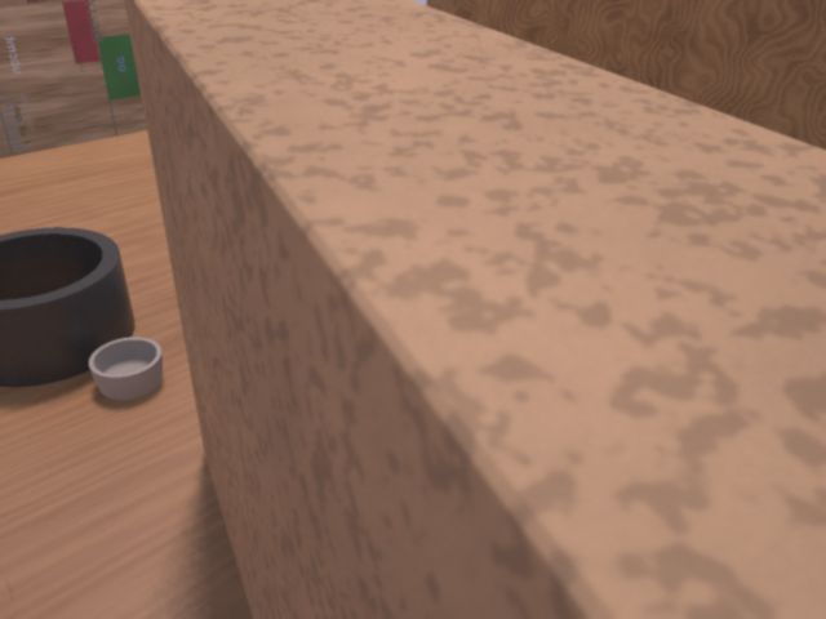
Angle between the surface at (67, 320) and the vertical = 0 deg
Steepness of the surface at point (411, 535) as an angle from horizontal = 90 deg
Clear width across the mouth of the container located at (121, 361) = 3.1 centimeters
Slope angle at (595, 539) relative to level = 0 deg
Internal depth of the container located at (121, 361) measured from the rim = 1.2 centimeters
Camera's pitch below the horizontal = 32 deg
